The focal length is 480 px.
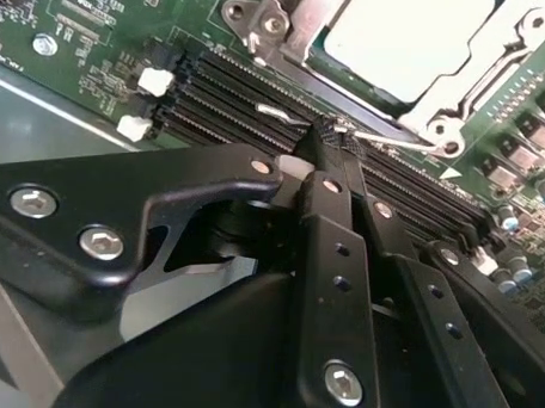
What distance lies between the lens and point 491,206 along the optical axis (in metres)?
0.194

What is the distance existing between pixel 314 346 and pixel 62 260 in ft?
0.120

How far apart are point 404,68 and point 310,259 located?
95 mm

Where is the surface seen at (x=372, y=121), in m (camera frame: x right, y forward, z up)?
(0.037, 0.174, 0.031)

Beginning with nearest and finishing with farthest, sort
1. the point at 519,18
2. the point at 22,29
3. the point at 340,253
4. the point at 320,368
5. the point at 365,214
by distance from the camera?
1. the point at 320,368
2. the point at 340,253
3. the point at 365,214
4. the point at 519,18
5. the point at 22,29

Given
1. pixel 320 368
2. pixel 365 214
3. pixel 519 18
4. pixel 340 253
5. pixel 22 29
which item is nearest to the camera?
pixel 320 368

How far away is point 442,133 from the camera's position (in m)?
0.168

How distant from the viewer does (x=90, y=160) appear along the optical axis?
8.6 cm

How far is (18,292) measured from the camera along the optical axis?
0.229ft

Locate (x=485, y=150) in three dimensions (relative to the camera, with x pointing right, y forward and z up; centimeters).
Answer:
(8.2, 17.8, 2.0)

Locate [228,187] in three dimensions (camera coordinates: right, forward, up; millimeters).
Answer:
(-9, 100, 3)

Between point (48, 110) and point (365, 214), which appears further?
point (48, 110)

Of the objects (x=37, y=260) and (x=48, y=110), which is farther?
(x=48, y=110)

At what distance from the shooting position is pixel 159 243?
0.309 feet

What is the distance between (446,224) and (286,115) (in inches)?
3.31

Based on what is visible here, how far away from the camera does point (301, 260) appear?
88mm

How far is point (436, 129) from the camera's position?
6.64 inches

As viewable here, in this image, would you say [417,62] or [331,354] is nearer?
[331,354]

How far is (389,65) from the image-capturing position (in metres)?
0.153

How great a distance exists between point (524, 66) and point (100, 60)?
0.486 ft

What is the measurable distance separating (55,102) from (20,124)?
0.68 inches

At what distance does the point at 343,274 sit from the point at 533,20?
0.114 meters

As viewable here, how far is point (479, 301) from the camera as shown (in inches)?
4.06
